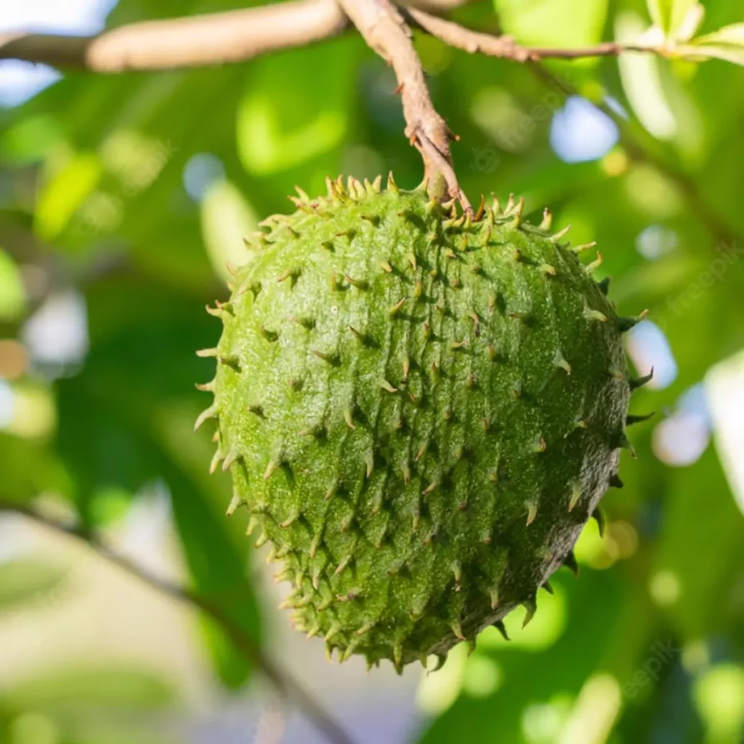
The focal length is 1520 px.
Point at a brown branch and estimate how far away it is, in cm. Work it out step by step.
Position in the image: (507, 43)
Edge pixels: (405, 14), (661, 52)
Apparent size = √((661 − 405)² + (52 − 14)²) = 259 px
Actual size ≈ 9.0 cm
Distance from the camera = focal length × actual size / apparent size = 1520 × 9.0 / 259 = 52.8 cm
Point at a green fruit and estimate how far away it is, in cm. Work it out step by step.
Position in the image: (416, 413)
Edge pixels: (409, 194), (424, 655)
Apparent size = √((424 − 409)² + (655 − 194)²) = 461 px
Actual size ≈ 16.0 cm
Distance from the camera = focal length × actual size / apparent size = 1520 × 16.0 / 461 = 52.8 cm
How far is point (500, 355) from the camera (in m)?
0.518
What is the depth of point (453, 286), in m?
0.525
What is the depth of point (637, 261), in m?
0.681
